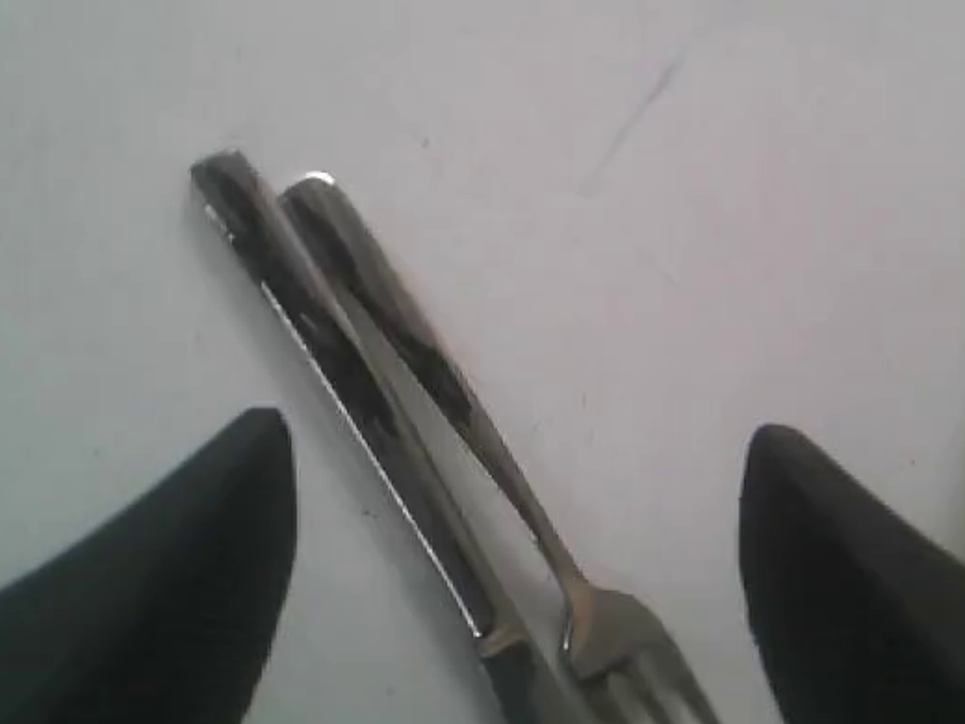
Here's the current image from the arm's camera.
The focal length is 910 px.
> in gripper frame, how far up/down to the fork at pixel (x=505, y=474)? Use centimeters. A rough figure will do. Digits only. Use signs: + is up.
-3
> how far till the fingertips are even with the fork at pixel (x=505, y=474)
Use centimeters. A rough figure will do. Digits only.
7
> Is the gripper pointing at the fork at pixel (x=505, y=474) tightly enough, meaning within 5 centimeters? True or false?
true
